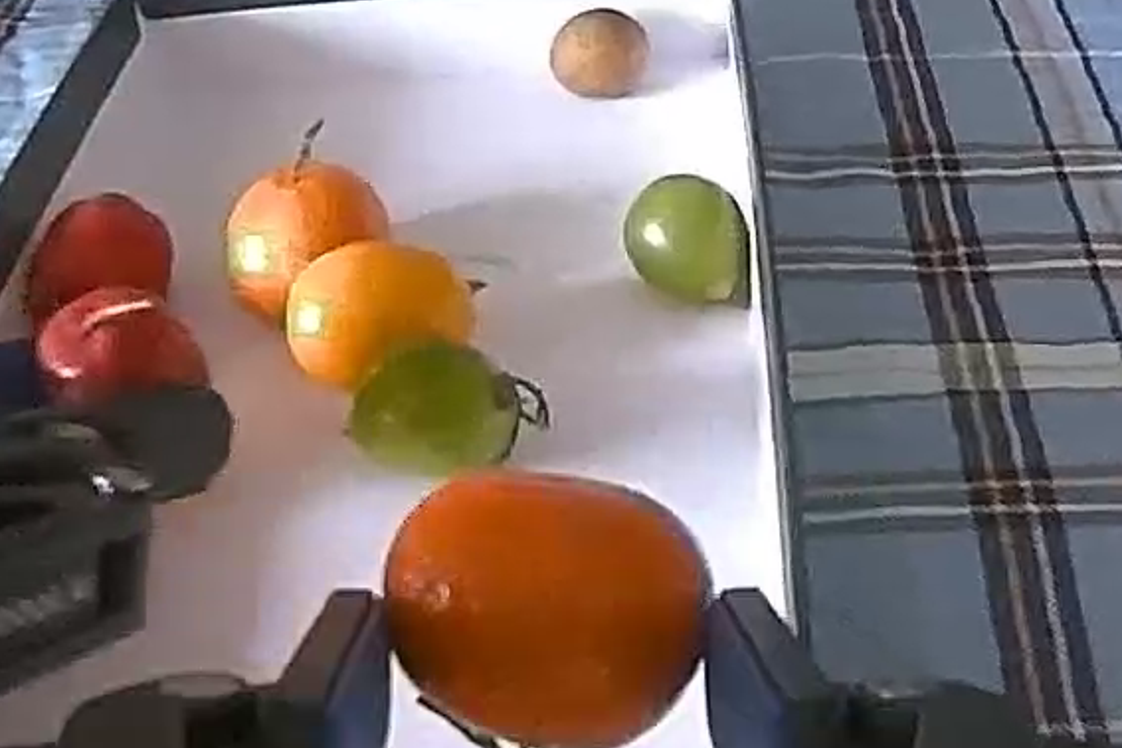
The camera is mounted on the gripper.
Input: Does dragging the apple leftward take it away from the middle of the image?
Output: Yes.
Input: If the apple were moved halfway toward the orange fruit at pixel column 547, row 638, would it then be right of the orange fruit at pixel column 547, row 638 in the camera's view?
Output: No.
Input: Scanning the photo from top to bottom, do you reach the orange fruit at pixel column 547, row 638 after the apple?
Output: Yes.
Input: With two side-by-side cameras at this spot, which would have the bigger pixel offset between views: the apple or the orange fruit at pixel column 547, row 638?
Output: The orange fruit.
